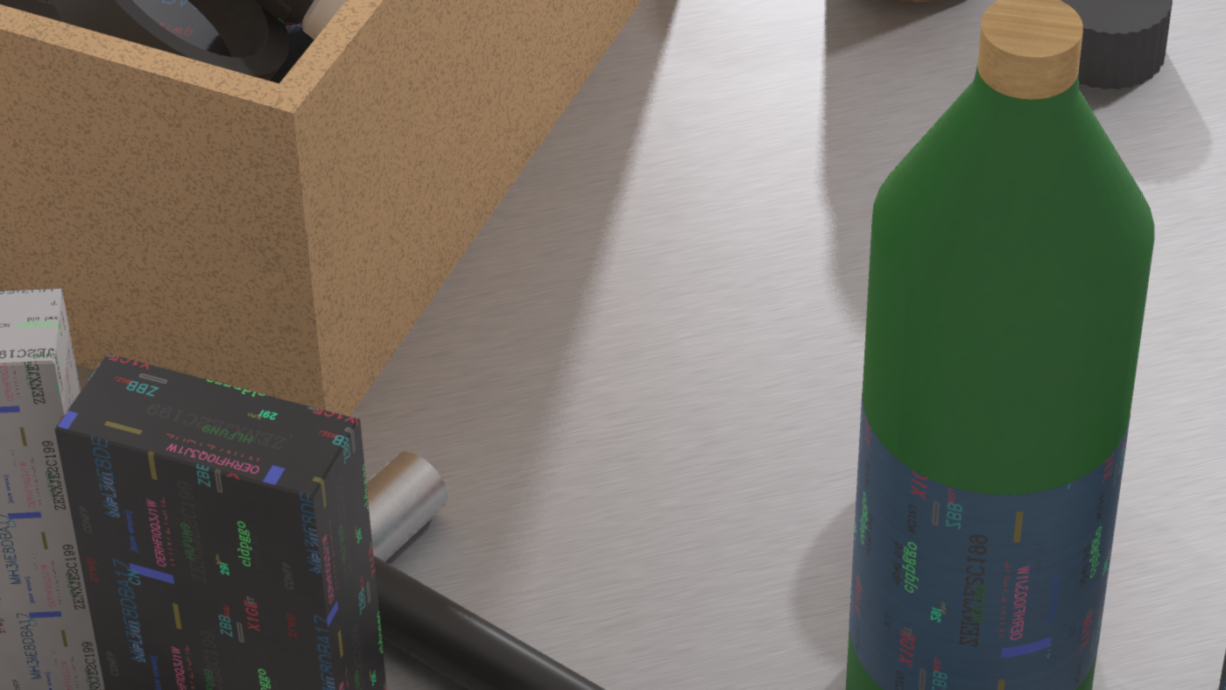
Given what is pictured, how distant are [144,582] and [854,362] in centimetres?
34.6

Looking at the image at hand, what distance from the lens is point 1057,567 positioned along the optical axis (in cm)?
106.6

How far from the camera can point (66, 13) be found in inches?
48.51

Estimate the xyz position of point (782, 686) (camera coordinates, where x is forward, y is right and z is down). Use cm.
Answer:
(117.9, 6.2, 12.4)

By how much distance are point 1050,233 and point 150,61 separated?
366 millimetres

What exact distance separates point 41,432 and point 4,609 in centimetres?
9.2

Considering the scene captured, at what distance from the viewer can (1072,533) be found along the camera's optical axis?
1.06 meters

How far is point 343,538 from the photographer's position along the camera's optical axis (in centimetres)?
104.8

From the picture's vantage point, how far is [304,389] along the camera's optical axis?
49.35 inches

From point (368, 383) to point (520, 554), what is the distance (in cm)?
10.9

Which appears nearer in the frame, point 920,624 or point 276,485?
point 276,485

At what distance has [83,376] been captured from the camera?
4.265 ft

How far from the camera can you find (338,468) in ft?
3.37

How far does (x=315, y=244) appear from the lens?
47.35 inches

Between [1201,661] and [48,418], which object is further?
[1201,661]

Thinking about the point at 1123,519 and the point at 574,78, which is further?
the point at 574,78

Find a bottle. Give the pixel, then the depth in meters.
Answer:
(997, 378), 0.999 meters

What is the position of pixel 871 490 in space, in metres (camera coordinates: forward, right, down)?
(1.073, 0.086, 0.048)
